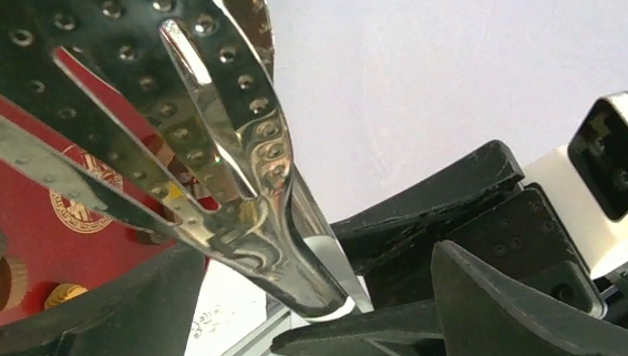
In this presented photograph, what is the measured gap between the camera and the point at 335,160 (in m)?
0.690

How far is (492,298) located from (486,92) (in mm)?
566

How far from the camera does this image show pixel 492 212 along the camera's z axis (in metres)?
0.217

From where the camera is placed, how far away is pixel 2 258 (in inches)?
11.24

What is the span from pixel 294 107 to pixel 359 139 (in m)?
0.109

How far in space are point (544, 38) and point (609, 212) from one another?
1.506 feet

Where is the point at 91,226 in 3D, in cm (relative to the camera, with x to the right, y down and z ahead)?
(-17.3, 3.8, 37.3)

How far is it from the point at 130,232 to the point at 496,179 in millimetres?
317

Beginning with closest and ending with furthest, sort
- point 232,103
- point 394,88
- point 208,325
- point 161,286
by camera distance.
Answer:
point 232,103, point 161,286, point 208,325, point 394,88

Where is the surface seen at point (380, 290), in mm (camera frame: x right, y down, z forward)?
(34, 57, 239)

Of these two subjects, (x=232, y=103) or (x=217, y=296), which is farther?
(x=217, y=296)

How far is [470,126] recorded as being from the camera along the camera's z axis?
0.625m

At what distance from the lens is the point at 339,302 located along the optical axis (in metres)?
0.177

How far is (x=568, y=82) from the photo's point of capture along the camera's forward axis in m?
0.580

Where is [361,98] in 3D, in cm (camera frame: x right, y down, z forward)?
(6.7, -11.1, 66.9)

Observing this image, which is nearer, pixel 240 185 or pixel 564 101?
pixel 240 185

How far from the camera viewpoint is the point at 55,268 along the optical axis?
34.0cm

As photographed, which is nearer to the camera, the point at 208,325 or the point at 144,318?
the point at 144,318

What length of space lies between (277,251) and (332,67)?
573 mm

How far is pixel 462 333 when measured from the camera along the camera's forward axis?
4.60 inches

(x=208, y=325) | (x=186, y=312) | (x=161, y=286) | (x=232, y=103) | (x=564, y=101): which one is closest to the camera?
(x=232, y=103)

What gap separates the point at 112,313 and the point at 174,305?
36mm

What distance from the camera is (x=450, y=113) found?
24.87 inches
